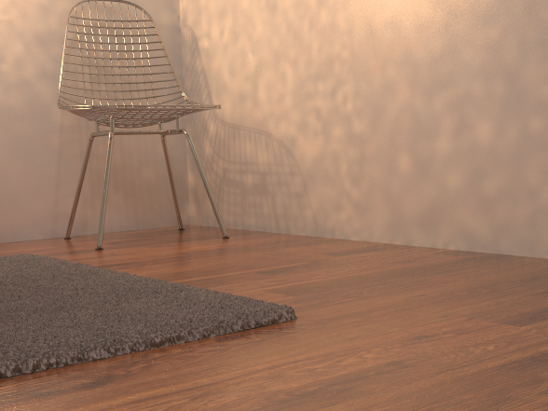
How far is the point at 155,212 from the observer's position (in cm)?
341

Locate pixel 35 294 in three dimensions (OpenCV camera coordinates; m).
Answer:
(-0.49, 0.19, 1.72)

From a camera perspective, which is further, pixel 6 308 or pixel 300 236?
pixel 300 236

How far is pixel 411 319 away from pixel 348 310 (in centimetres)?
14

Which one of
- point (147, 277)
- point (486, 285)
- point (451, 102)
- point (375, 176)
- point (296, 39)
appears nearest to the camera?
point (486, 285)

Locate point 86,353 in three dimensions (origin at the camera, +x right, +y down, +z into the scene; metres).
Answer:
(-0.28, 0.22, 1.23)

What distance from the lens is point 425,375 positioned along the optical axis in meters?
1.07

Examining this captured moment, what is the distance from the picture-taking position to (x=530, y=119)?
2.12 metres

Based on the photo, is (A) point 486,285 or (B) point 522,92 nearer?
(A) point 486,285

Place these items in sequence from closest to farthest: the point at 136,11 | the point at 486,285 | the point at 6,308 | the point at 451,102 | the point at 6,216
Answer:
the point at 6,308 < the point at 486,285 < the point at 451,102 < the point at 6,216 < the point at 136,11

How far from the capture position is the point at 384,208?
257cm

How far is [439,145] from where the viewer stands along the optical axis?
7.78 feet

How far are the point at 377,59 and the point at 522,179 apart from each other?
0.65 meters

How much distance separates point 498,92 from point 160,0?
1.69 metres

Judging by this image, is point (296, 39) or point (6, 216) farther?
point (6, 216)

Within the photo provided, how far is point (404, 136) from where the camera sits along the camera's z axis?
2.48 meters

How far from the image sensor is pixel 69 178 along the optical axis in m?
3.19

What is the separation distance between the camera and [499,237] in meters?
2.22

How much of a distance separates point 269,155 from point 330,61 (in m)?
0.47

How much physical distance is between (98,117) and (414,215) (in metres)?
1.16

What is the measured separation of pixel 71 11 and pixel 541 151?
184cm

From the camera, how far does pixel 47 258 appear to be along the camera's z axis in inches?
92.0

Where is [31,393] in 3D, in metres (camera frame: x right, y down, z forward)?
(-0.31, 0.24, 1.07)
